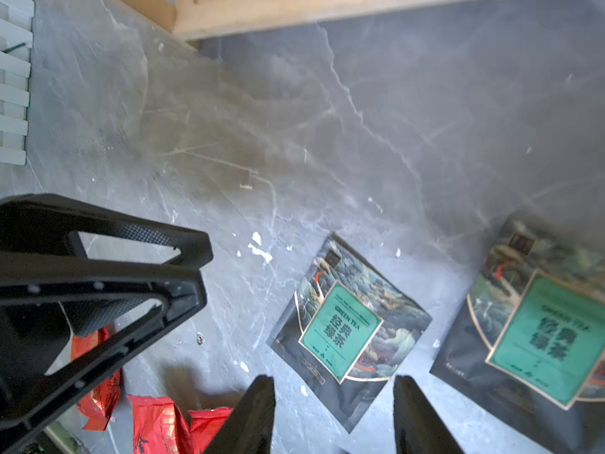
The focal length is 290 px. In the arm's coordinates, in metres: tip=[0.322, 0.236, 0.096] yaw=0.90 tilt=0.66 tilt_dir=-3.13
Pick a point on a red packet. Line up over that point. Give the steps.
Red packet: at (98, 403)
Going straight down, the gripper lands at: (394, 321)
Offset right in the image ≈ -0.282 m
Offset up in the image ≈ -0.103 m
Image right, in the arm's axes = (cos(yaw), sin(yaw)) = (cos(0.90), sin(0.90)) = (0.622, 0.783)
Image up, in the arm's axes = (-sin(yaw), cos(yaw)) = (-0.783, 0.622)
Move = offset right · image right + offset up · image up = -0.282 · (0.622, 0.783) + (-0.103) · (-0.783, 0.622) = (-0.095, -0.285) m
Goal = tip + move = (0.322, 0.236) + (-0.095, -0.285) = (0.227, -0.049) m
Distance to move = √((-0.095)² + (-0.285)²) = 0.300 m
Lined up to begin with (within 0.02 m)? 0.300 ≥ 0.02, so no
